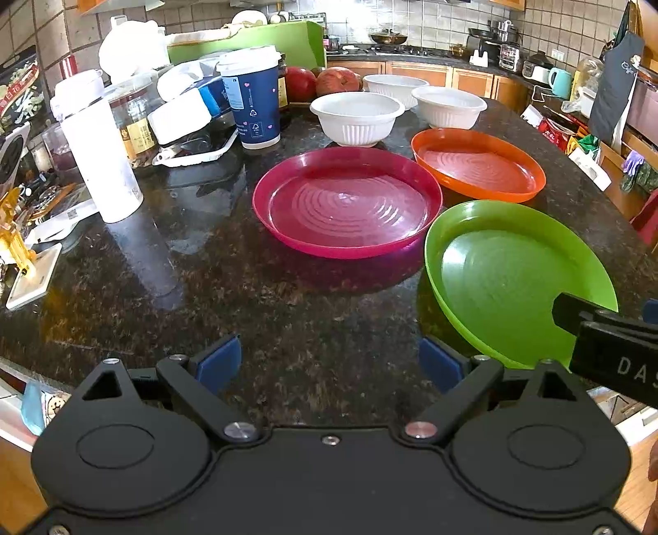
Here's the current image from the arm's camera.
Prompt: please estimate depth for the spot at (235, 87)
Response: 0.351 metres

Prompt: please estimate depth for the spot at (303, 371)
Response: 0.194 metres

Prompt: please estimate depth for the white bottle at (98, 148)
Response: 0.260 metres

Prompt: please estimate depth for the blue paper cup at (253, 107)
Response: 0.377 metres

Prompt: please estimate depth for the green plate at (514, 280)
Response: 0.235 metres

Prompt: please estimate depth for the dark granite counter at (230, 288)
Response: 0.245 metres

